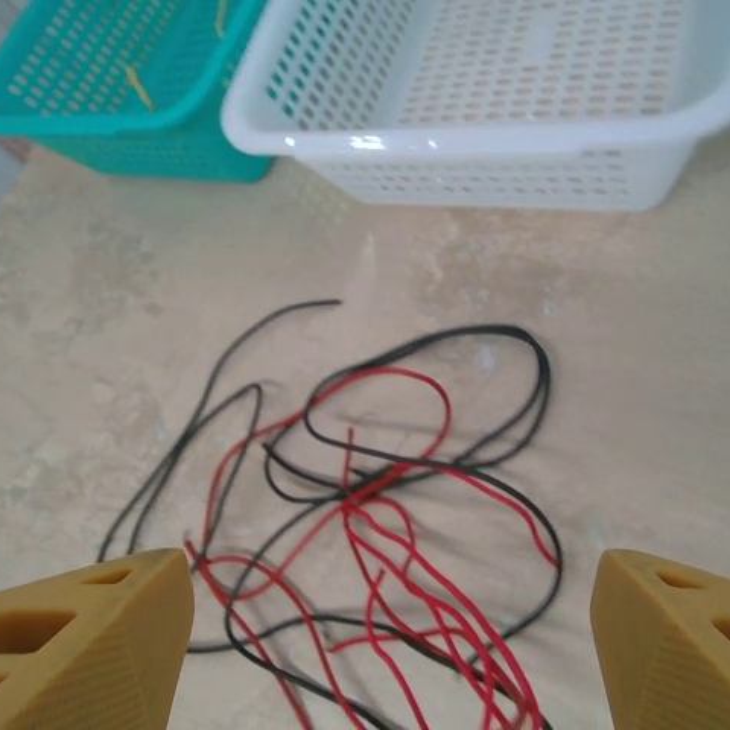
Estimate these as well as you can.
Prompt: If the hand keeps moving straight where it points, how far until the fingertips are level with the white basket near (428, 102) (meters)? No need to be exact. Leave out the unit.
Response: 0.38

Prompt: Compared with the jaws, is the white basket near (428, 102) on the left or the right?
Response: right

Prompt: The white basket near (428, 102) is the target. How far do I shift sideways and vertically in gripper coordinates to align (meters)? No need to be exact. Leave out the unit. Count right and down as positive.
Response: [0.02, -0.05]

